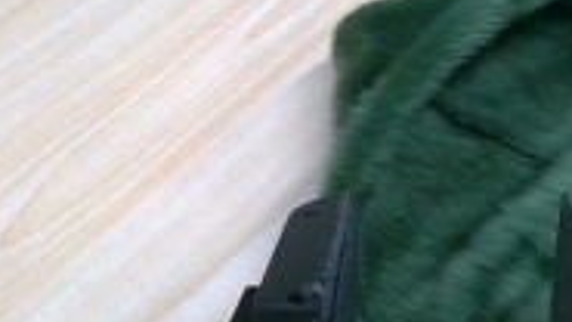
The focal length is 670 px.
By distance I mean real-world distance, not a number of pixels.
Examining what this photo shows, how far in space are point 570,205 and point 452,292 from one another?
0.177 feet

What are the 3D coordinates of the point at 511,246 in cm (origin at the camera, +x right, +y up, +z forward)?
(4.9, -1.8, 14.0)

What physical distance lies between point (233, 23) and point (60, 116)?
65mm

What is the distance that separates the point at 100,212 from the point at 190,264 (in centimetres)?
3.4

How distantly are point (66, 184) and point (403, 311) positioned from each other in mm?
113

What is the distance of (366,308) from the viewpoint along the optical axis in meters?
0.158

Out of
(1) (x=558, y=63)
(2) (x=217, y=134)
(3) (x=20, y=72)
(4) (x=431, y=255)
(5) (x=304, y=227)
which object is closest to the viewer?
(5) (x=304, y=227)

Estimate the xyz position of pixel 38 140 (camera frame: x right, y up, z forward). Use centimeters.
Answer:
(-7.5, 0.6, 22.4)

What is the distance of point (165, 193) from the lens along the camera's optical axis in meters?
0.205

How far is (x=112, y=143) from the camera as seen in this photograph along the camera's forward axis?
8.62 inches

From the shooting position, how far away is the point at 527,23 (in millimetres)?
178

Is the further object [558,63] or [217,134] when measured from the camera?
[217,134]

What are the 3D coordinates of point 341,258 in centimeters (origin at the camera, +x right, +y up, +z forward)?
(0.7, -1.3, 8.6)

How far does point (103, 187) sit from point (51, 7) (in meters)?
0.087

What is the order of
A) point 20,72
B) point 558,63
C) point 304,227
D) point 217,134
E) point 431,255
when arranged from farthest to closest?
1. point 20,72
2. point 217,134
3. point 558,63
4. point 431,255
5. point 304,227

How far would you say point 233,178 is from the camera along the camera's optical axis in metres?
0.204

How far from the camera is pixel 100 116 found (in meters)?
0.227

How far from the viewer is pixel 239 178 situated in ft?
0.669

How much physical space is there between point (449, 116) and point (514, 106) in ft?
0.061

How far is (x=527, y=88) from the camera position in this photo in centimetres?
17.5

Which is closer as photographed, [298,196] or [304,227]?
[304,227]

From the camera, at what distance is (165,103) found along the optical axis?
0.226 m

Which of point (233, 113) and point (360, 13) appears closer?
point (360, 13)
